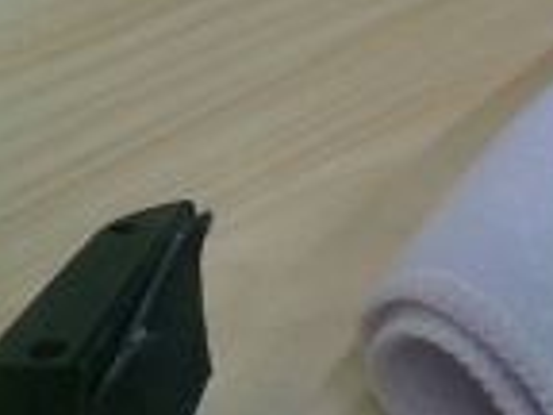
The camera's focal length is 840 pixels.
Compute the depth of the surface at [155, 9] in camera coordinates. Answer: The surface at [155, 9] is at a depth of 18.9 centimetres.
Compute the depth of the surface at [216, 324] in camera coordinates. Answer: The surface at [216, 324] sits 15.2 centimetres from the camera.
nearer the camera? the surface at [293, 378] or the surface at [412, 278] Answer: Of the surface at [293, 378] and the surface at [412, 278], nearest the camera position is the surface at [412, 278].
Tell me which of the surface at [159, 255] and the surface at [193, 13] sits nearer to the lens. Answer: Comparing the surface at [159, 255] and the surface at [193, 13], the smaller distance from the camera belongs to the surface at [159, 255].
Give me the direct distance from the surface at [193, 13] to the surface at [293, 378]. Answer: Between the surface at [193, 13] and the surface at [293, 378], the distance is 8.7 centimetres.
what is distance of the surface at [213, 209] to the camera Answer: The image puts the surface at [213, 209] at a depth of 16.4 centimetres.
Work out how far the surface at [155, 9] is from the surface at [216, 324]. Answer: The direct distance between the surface at [155, 9] and the surface at [216, 324] works out to 7.6 centimetres.
